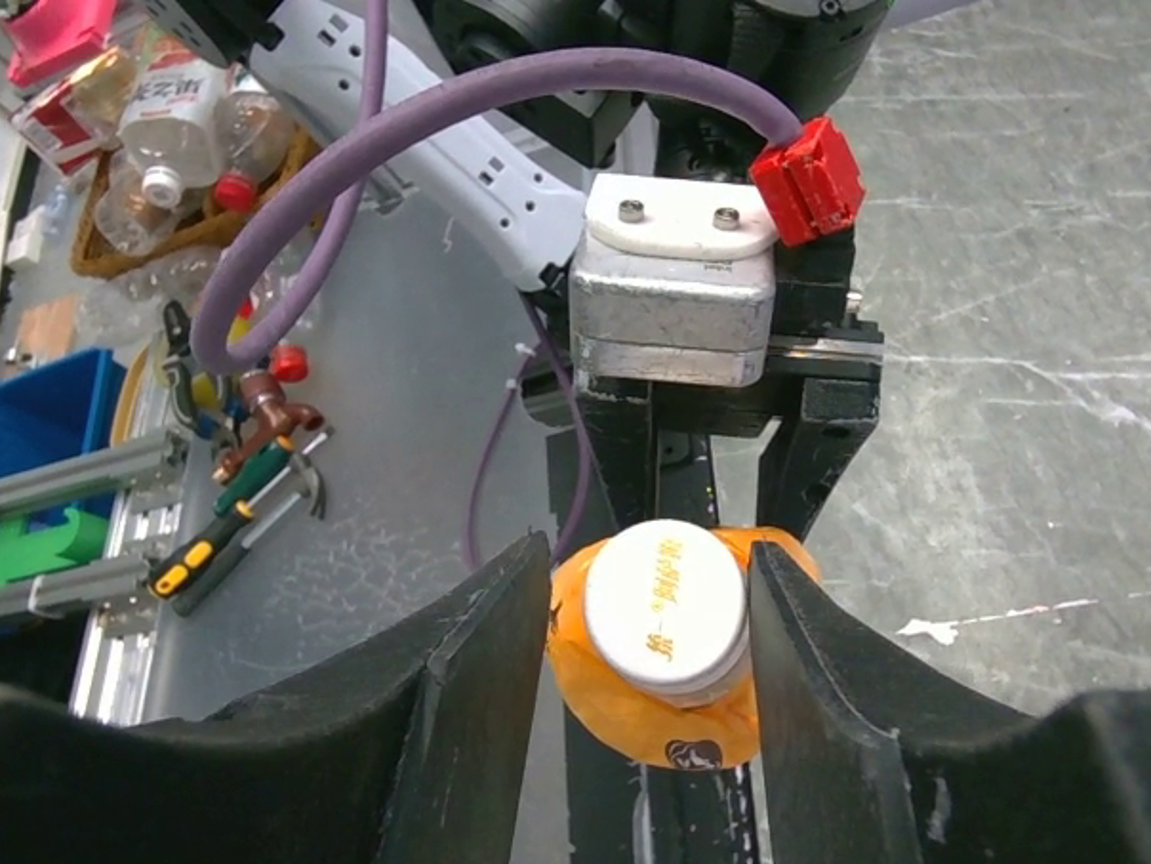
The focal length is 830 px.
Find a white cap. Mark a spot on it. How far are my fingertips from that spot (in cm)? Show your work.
Where the fingertips would meet: pixel (644, 558), depth ≈ 14.9 cm
White cap: pixel (664, 592), depth ≈ 14.5 cm
Ahead = object depth − fingertip depth = 14.5 − 14.9 = -0.4 cm
Right of the fingertips ≈ 0.4 cm
Down from the fingertips ≈ 0.6 cm
Straight-line distance = √(ahead² + right² + down²) = √((-0.4)² + 0.4² + 0.6²) = 0.8 cm
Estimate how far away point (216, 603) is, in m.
0.70
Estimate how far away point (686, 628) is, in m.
0.14
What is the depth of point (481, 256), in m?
0.75
